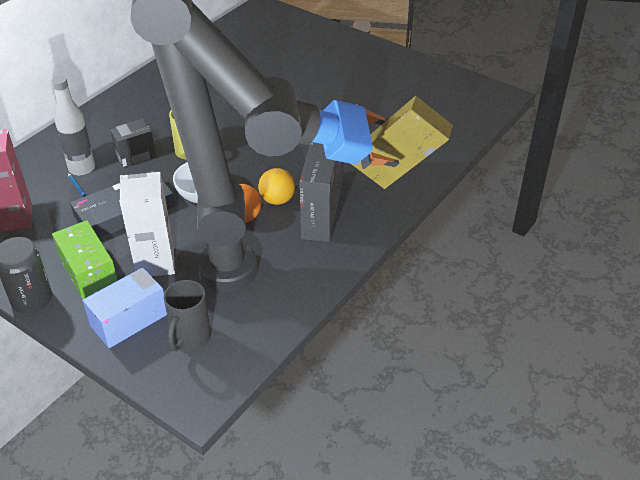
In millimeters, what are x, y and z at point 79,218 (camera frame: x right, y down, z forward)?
(-493, -44, 1736)

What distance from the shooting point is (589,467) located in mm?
2357

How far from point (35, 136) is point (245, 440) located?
103.2cm

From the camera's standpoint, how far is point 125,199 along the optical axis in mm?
1520

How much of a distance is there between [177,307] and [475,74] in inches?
41.67

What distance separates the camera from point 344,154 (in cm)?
139.9

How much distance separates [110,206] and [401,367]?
1.19 meters

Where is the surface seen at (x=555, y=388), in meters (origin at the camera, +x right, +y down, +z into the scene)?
(0.708, 0.447, 2.549)

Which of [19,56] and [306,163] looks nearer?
[306,163]

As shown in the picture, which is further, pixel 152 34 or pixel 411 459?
pixel 411 459

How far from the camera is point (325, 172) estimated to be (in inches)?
64.69

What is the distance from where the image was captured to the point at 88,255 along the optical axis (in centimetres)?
160.3

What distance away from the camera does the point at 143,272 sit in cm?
156.5

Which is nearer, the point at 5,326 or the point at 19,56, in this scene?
the point at 19,56

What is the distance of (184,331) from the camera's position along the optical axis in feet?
4.88

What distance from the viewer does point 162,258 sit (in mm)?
1629

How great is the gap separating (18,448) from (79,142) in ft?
3.44
